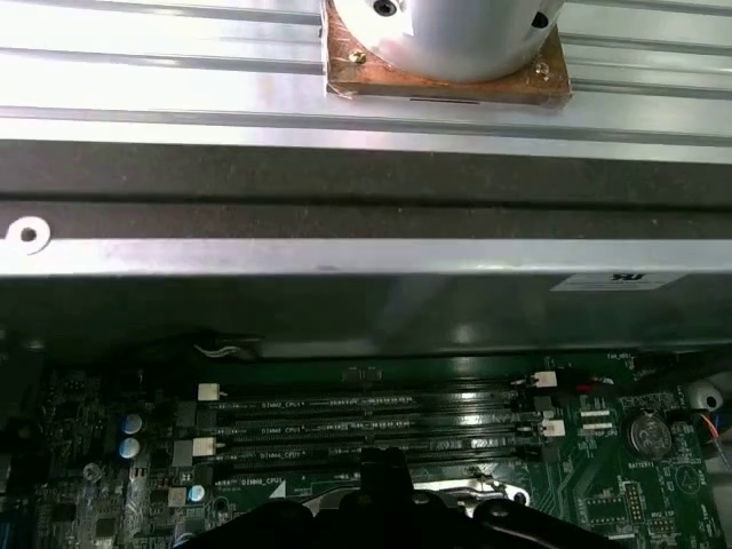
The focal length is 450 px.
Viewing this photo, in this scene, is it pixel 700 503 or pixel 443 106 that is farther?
pixel 443 106

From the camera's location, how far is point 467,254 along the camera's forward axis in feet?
0.21

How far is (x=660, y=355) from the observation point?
218 mm

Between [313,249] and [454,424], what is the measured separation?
162mm

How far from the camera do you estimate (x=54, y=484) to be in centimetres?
17.5

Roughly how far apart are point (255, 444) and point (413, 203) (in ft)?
0.51

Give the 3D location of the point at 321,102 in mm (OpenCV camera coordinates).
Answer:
(-27, -107, 270)

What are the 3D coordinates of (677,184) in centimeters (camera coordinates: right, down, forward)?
(4.9, -1.5, 7.0)

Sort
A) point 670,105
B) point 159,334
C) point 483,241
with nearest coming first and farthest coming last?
point 483,241 → point 159,334 → point 670,105

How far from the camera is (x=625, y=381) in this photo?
219 mm

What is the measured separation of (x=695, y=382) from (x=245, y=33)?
1.060ft

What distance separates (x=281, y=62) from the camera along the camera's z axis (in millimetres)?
276

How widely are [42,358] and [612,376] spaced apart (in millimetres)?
249

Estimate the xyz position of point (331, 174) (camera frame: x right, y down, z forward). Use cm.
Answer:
(-0.5, -1.5, 6.3)

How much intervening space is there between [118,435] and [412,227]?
17.5cm

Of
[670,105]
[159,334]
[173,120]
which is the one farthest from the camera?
[670,105]

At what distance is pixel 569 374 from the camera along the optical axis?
19.9cm

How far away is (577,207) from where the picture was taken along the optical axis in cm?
6.7

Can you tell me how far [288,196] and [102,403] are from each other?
0.17m

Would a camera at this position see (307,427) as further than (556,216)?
Yes

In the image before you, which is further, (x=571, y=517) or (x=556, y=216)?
(x=571, y=517)

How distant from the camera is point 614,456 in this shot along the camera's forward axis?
207 millimetres

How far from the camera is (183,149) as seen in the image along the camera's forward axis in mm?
60
